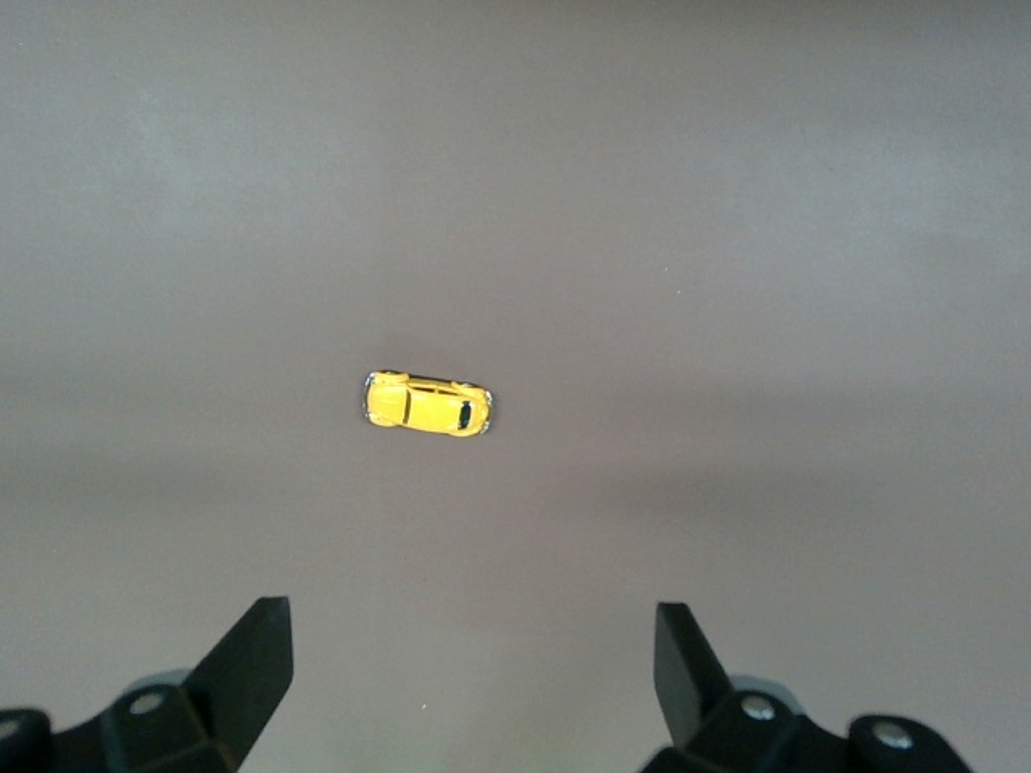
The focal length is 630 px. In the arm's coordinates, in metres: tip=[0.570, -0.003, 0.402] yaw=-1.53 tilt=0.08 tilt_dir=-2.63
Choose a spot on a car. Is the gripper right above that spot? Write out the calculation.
Car: at (409, 401)
Going straight down, the gripper lands at: (486, 372)
Offset right in the image ≈ -0.066 m
Offset up in the image ≈ -0.019 m
Image right, in the arm's axes = (cos(yaw), sin(yaw)) = (cos(-1.53), sin(-1.53)) = (0.041, -0.999)
Image up, in the arm's axes = (-sin(yaw), cos(yaw)) = (0.999, 0.041)
Move = offset right × image right + offset up × image up = -0.066 × (0.041, -0.999) + (-0.019) × (0.999, 0.041) = (-0.022, 0.065) m
Goal = tip + move = (0.570, -0.003) + (-0.022, 0.065) = (0.548, 0.062) m
Distance to move = √((-0.022)² + 0.065²) = 0.069 m
Lined up (within 0.02 m)? 0.069 ≥ 0.02, so no
